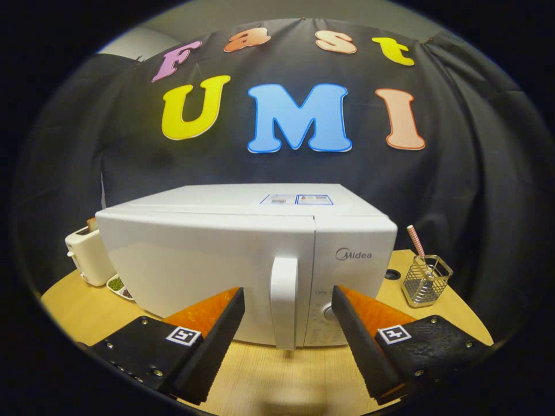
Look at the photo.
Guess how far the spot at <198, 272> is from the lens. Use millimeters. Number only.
163
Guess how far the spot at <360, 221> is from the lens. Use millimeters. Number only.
137
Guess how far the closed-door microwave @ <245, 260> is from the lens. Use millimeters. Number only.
151
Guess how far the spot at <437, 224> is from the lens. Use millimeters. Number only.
488
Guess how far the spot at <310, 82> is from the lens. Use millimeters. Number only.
519
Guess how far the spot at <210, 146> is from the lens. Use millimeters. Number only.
606
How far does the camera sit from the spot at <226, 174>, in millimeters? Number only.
623
